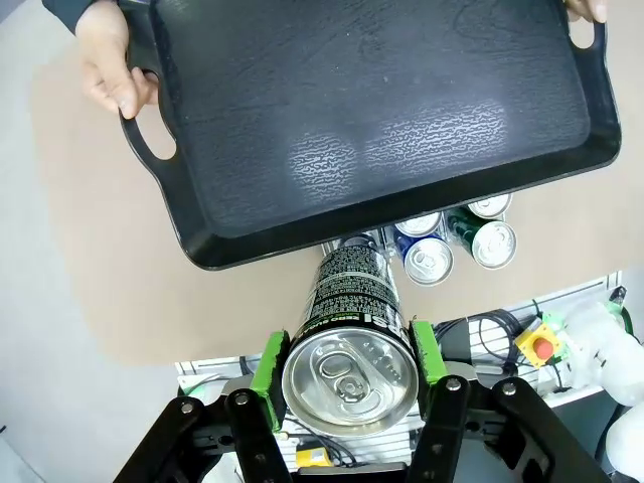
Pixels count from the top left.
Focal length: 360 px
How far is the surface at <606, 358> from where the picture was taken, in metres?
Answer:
0.52
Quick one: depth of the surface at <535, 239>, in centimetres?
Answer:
49
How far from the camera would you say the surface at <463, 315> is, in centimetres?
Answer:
54
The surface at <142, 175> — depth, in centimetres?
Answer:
50
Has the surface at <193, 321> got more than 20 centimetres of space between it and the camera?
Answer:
yep
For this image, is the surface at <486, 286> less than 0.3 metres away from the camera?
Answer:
nope
